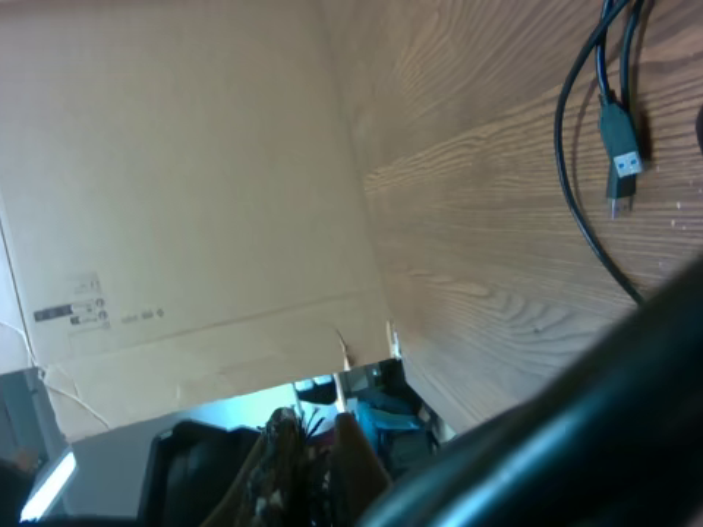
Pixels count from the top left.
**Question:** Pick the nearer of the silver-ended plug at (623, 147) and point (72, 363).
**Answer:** the silver-ended plug at (623, 147)

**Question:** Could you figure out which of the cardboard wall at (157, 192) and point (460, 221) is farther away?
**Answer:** the cardboard wall at (157, 192)

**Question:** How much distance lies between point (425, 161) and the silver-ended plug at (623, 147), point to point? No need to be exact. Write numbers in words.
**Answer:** thirty-three centimetres

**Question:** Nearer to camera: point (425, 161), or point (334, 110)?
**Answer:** point (425, 161)

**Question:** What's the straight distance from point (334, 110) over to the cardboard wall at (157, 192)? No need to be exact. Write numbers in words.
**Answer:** thirty-seven centimetres

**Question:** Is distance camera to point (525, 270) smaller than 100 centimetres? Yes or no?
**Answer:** yes

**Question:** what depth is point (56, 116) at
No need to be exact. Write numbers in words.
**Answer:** eighty centimetres

